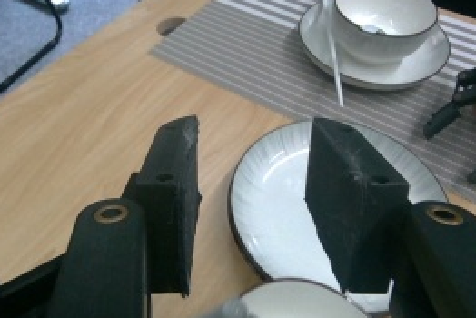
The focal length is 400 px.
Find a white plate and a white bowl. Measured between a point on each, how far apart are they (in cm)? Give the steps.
White plate: at (375, 77), depth ≈ 46.3 cm
White bowl: at (386, 15), depth ≈ 48.4 cm
Difference in the image plane ≈ 8.3 cm
Depth difference = 48.4 − 46.3 = 2.1 cm
Total distance = √(difference in the image plane² + depth difference²) = √(8.3² + 2.1²) = 8.6 cm
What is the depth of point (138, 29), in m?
0.54
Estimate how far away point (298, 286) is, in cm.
23.5
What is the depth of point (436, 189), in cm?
33.2
